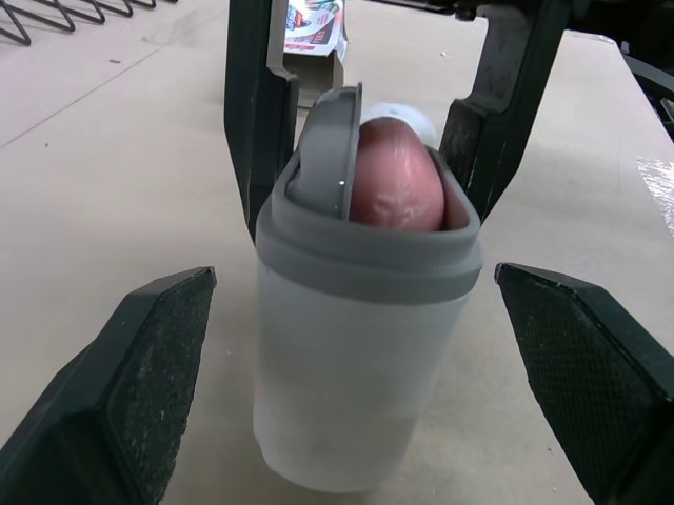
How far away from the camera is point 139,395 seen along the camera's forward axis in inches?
2.46

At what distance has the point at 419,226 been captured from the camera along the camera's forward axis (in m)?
0.08

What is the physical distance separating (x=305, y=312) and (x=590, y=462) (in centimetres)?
5.5

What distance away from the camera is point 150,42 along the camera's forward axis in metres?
0.35

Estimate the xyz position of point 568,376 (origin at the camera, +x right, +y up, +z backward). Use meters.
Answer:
(0.041, -0.022, -0.073)

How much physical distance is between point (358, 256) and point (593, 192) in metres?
0.23

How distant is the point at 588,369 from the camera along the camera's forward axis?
0.226 ft

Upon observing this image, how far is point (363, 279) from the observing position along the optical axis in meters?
0.07

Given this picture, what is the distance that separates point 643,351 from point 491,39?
0.09m

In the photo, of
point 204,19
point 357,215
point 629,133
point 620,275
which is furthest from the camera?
point 204,19

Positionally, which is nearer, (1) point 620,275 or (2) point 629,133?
(1) point 620,275

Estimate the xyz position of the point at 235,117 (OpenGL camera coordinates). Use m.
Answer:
(-0.024, 0.032, -0.096)

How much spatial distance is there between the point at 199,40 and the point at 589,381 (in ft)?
1.30

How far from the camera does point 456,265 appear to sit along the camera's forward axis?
0.255 feet

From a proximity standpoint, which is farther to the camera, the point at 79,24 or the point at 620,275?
the point at 79,24

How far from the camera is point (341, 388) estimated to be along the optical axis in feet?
0.28

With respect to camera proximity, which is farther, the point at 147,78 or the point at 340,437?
the point at 147,78

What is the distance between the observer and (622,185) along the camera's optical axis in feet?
0.81

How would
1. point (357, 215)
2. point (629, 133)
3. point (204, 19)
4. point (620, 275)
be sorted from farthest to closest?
point (204, 19)
point (629, 133)
point (620, 275)
point (357, 215)

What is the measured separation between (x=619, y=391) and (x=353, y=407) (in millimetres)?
49

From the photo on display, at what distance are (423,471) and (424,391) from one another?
0.142 ft

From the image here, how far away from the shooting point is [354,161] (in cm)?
8.2

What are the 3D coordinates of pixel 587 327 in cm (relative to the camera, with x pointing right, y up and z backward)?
(4.3, -1.3, -7.0)
